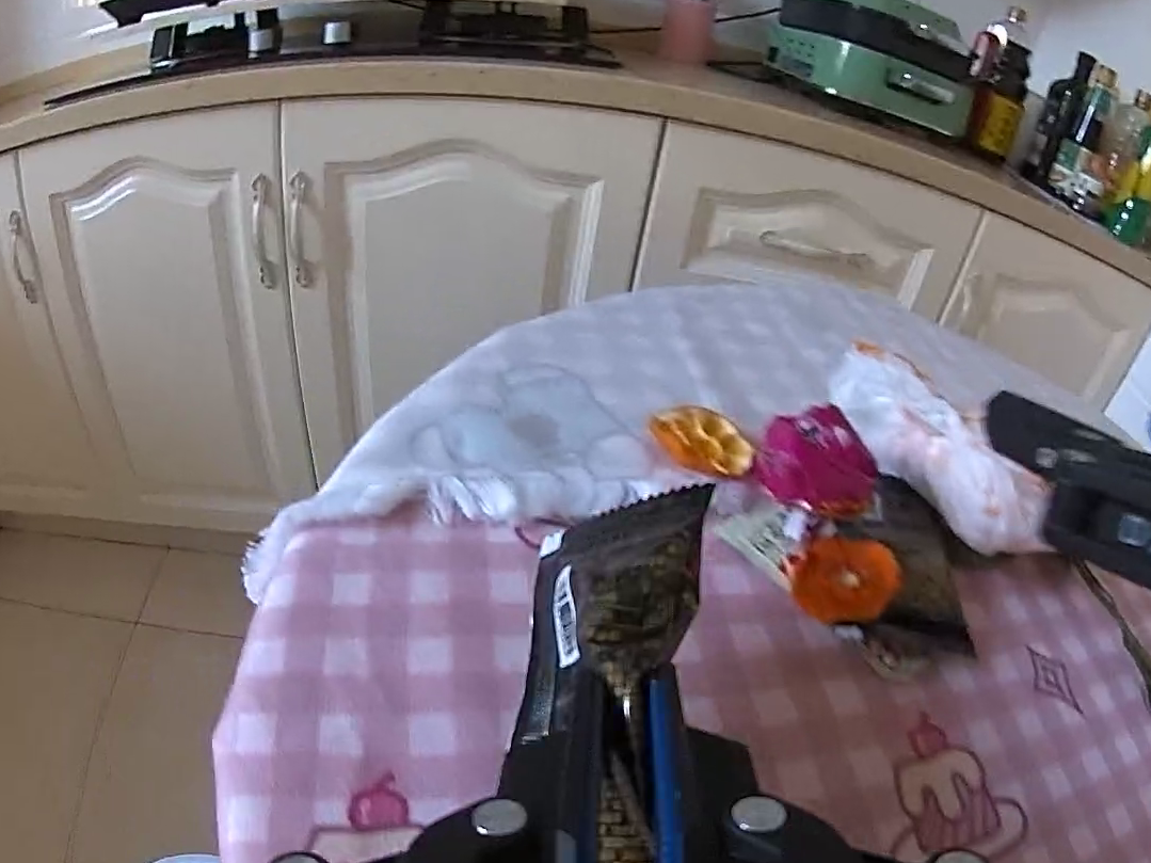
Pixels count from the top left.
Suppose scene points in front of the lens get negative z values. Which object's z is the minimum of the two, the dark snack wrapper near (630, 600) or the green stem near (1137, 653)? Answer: The green stem
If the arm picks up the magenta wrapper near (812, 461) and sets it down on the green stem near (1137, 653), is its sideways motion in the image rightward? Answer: Yes
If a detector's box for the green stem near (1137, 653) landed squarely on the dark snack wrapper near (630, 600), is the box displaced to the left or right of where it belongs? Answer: Left
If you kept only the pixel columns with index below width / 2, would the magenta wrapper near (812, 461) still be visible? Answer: No
